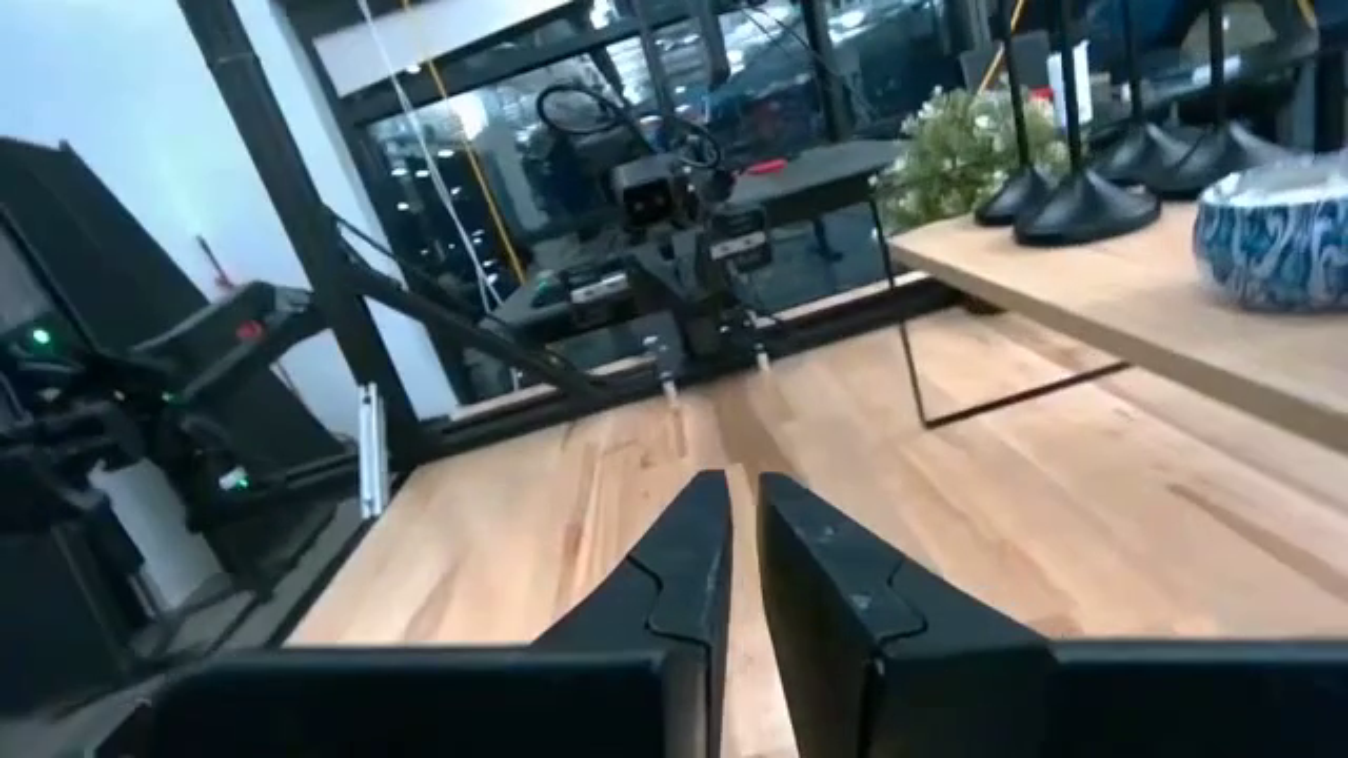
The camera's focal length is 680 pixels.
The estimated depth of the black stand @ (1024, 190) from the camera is 41.3 centimetres.
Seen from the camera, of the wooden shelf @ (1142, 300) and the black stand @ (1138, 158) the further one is the black stand.
